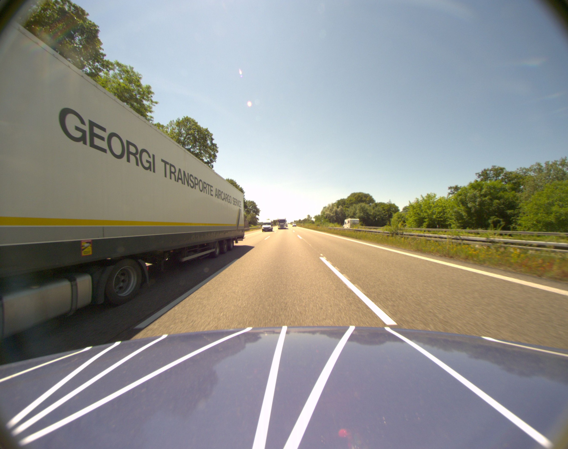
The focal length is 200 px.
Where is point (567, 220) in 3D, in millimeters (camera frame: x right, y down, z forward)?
(32472, -714, 22897)

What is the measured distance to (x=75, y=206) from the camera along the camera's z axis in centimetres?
309

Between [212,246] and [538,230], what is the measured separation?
37862 millimetres

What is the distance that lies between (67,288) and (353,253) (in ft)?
33.8

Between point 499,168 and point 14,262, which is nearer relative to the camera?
point 14,262

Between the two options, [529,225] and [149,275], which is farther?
[529,225]

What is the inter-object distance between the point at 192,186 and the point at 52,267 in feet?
15.5

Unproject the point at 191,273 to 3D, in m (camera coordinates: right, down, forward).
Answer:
(-3.36, 1.66, 7.14)

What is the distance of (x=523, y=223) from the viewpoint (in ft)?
85.0

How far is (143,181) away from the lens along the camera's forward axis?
15.1 ft

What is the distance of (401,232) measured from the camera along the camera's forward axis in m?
14.3

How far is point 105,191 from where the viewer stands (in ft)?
11.9

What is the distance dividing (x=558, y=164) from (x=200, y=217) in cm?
12855

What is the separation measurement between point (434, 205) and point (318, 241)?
4101 centimetres

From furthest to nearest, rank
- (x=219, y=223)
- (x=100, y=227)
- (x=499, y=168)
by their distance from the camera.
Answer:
1. (x=499, y=168)
2. (x=219, y=223)
3. (x=100, y=227)

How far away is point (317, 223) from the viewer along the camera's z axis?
5272cm

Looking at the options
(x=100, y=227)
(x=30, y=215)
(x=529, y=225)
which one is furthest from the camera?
(x=529, y=225)

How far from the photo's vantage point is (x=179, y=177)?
20.2ft

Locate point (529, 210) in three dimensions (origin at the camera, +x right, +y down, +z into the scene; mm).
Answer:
(31171, -2039, 25456)

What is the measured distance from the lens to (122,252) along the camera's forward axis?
3934mm

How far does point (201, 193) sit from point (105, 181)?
4053 mm

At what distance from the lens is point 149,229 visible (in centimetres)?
474

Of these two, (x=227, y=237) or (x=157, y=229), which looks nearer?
(x=157, y=229)
